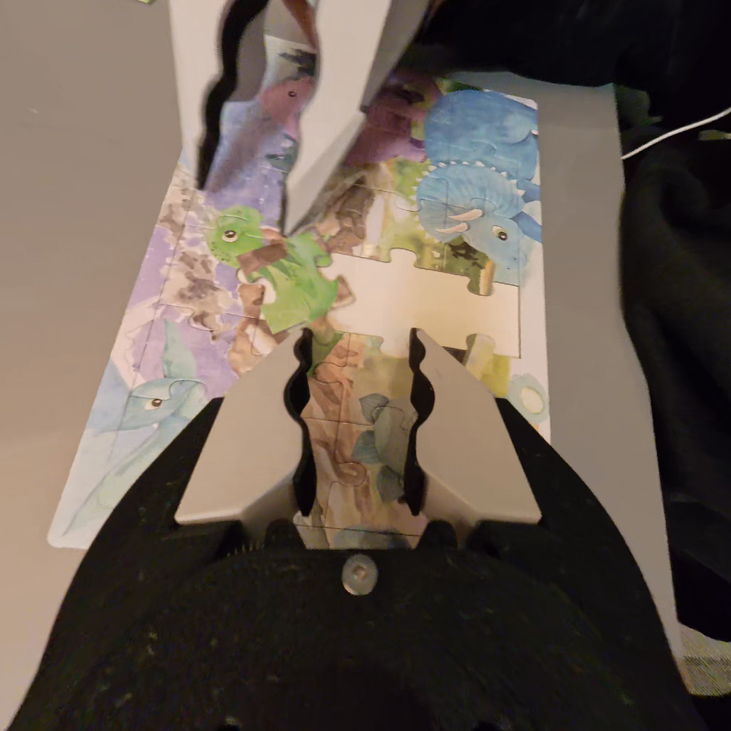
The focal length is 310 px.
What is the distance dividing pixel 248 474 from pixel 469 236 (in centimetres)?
17.7

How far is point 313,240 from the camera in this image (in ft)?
0.56

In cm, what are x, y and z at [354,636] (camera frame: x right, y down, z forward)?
(-0.2, 3.8, 4.4)

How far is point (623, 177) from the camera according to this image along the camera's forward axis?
0.21 metres

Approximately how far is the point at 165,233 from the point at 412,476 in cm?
17.2

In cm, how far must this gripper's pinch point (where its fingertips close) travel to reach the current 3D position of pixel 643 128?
26.7

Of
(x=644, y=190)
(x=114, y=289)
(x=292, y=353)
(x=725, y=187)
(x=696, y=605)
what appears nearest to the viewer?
(x=292, y=353)

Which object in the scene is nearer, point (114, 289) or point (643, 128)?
point (114, 289)

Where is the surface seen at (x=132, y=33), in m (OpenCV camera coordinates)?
(-0.142, -0.203, 0.188)

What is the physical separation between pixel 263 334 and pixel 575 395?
0.17m

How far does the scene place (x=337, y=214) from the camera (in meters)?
0.17

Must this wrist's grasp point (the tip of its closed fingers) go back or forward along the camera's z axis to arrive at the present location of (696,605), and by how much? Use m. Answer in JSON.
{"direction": "forward", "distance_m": 0.067}

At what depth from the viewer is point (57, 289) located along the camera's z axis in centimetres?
14.5

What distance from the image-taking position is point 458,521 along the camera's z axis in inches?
2.60

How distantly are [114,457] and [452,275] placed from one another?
0.19 m

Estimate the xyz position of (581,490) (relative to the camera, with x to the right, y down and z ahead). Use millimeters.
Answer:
(48, 28, 68)

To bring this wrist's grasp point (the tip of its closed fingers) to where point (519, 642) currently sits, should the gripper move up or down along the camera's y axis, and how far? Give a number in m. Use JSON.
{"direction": "down", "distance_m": 0.053}

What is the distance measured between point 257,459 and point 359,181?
173 millimetres

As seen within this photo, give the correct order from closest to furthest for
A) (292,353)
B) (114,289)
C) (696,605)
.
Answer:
1. (292,353)
2. (114,289)
3. (696,605)

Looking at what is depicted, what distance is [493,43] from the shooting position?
8.50 inches

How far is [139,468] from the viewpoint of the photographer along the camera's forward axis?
0.430 feet

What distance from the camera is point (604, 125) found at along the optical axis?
0.22 meters

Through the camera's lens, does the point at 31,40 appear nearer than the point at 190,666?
No

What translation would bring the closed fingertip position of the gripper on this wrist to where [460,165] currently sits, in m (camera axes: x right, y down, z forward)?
(0.061, -0.114, 0.044)

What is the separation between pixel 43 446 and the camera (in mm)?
128

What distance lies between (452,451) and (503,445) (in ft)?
0.04

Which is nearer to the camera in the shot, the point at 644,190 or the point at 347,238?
the point at 347,238
